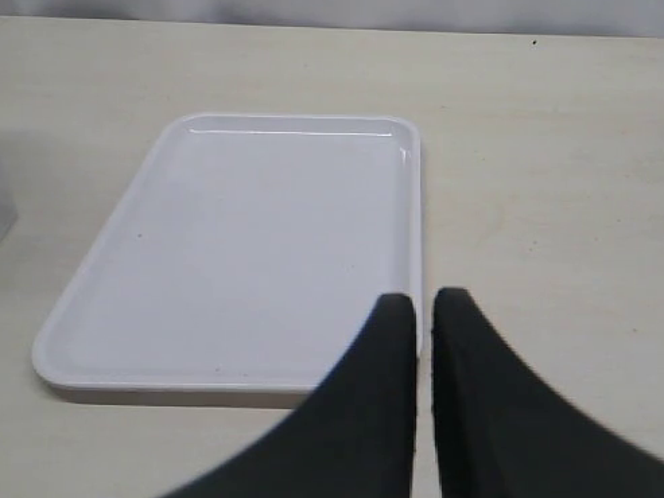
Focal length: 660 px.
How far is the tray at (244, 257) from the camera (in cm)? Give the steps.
Real size ≈ 20.0 cm
Edges: (89, 252), (420, 256)
Apparent size = √((420 − 89)² + (256 − 252)²) = 331 px
Depth = focal length × real size / apparent size = 660 × 20.0 / 331 = 39.9 cm
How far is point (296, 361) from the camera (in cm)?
35.0
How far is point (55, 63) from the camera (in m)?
0.636
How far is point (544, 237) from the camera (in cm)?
44.0
